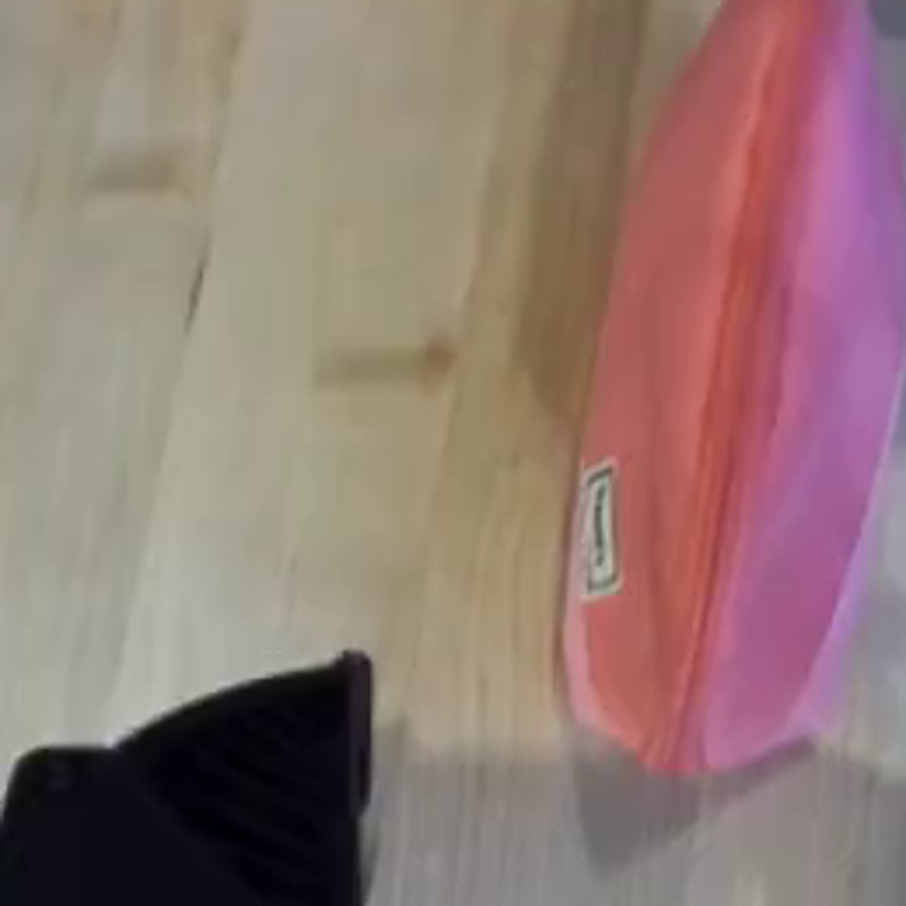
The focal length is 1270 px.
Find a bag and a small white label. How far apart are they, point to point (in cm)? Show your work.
Bag: at (760, 278), depth ≈ 31.1 cm
Small white label: at (599, 484), depth ≈ 34.6 cm
Difference across the image ≈ 5.7 cm
Depth difference = 34.6 - 31.1 = 3.5 cm
Total distance = √(difference across the image² + depth difference²) = √(5.7² + 3.5²) = 6.7 cm
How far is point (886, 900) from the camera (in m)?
0.37
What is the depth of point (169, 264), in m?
0.43
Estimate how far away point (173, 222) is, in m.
0.43
